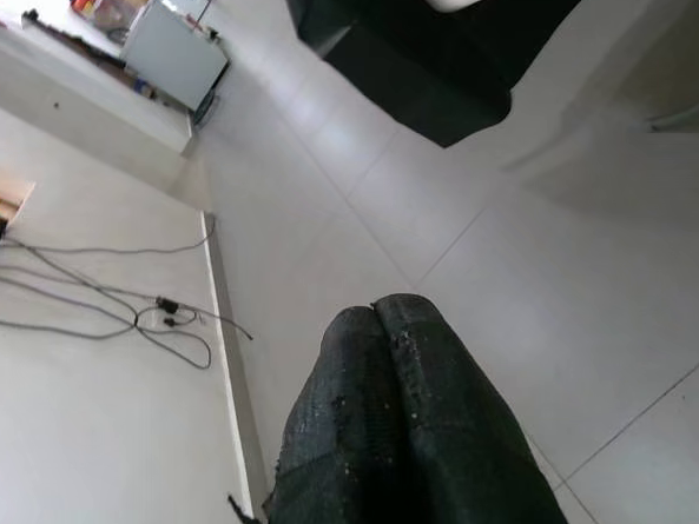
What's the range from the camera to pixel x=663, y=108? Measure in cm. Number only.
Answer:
85.3
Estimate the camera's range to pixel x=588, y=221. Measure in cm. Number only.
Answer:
87.7
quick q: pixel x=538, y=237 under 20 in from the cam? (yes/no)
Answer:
no
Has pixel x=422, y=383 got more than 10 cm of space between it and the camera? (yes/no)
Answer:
no
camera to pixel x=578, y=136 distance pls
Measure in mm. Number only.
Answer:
953
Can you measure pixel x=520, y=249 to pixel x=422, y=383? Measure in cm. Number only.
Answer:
94.7
